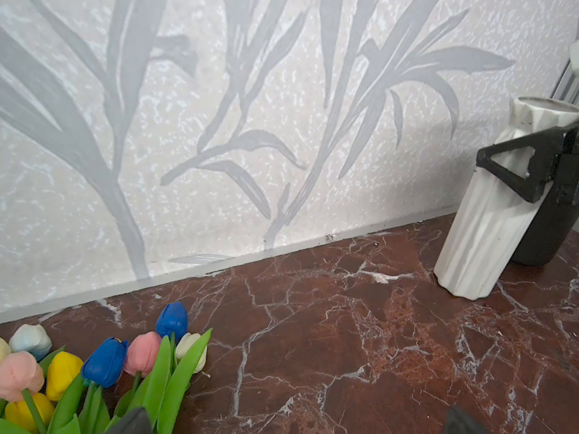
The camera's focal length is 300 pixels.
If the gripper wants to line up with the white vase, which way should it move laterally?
right
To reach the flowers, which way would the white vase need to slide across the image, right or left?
left
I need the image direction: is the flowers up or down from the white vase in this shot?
down
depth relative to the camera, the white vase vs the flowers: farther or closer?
farther
